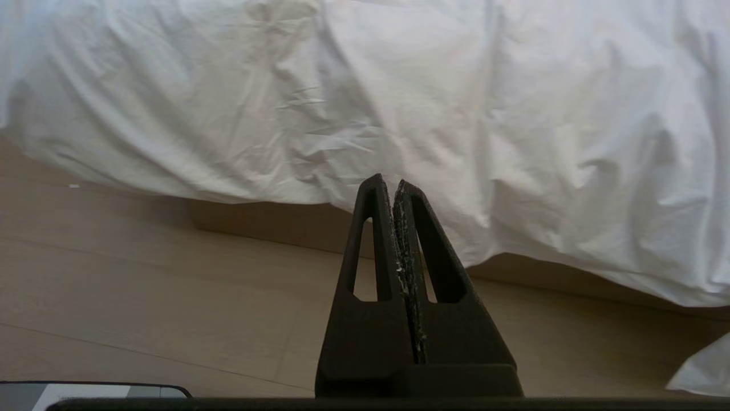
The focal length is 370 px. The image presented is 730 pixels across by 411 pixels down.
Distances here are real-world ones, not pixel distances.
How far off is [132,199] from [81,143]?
0.490 m

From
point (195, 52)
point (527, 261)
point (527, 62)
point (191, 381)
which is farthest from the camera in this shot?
point (527, 261)

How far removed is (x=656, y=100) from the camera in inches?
16.69

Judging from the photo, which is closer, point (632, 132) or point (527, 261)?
point (632, 132)

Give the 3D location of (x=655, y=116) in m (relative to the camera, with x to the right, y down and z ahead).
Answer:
(0.336, -0.106, 0.423)

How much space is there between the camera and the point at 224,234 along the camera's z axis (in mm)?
958

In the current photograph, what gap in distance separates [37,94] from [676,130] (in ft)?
2.873

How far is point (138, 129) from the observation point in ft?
1.855

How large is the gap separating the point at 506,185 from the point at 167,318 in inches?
29.21

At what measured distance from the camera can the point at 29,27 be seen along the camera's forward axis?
52.7cm

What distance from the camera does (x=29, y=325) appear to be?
2.508 feet

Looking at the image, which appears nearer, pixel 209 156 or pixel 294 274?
pixel 209 156

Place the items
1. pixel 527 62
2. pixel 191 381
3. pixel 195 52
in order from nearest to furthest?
pixel 527 62, pixel 195 52, pixel 191 381

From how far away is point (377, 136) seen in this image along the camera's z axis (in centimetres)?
46.5

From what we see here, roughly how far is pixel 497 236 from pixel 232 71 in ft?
1.456

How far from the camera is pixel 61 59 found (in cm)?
52.9

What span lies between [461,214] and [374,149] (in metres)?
0.142

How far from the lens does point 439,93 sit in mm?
442

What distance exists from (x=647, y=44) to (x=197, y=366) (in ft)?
2.919

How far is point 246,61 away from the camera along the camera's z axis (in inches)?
19.85

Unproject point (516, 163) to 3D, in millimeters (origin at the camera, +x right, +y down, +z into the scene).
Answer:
(186, -54, 454)

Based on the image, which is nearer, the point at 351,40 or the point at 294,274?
the point at 351,40

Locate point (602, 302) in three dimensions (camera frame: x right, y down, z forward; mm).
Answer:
(560, 226, 864)
